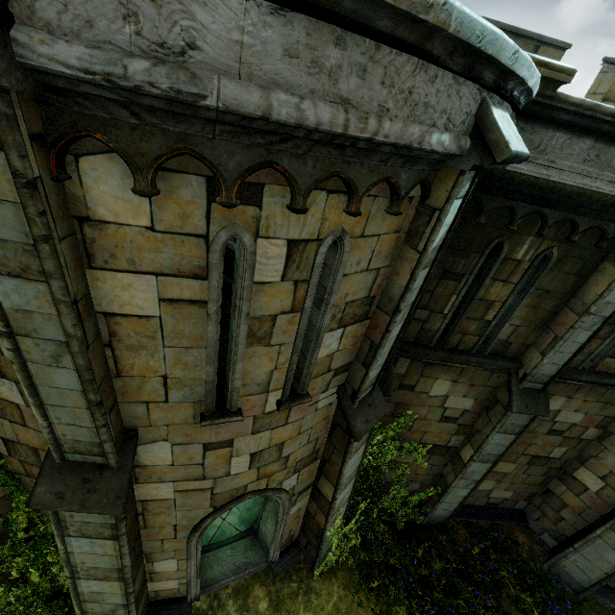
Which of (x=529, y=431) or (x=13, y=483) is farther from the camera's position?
(x=529, y=431)

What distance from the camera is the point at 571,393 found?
24.5ft

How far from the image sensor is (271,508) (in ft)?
22.2

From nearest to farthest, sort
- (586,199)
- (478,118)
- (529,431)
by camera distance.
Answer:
(478,118) < (586,199) < (529,431)

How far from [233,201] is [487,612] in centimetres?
1131

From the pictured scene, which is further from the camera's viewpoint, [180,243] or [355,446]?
[355,446]

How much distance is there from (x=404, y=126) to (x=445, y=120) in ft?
1.73

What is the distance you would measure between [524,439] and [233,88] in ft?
33.5

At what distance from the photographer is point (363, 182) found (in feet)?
8.91

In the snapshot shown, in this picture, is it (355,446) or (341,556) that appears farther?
(341,556)

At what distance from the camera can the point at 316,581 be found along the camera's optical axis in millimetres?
7703

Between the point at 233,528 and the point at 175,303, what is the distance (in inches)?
318

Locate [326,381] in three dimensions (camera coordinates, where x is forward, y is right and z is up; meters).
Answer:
(4.72, 0.29, -1.13)

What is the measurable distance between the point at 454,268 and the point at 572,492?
8533mm

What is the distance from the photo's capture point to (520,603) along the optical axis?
8.12 meters

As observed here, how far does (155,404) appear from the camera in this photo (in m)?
3.64

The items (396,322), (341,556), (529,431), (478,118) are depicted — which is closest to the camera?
(478,118)

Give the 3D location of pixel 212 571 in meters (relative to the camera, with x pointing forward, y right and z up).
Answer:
(7.27, -2.24, -6.23)

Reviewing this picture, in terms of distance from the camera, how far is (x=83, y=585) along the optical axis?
471 centimetres

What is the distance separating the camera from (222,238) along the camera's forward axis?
2.55 metres

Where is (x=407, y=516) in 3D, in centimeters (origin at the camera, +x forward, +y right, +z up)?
(945, 309, -643)

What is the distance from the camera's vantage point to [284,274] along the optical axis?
3.01 metres

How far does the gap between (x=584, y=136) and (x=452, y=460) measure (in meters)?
7.87
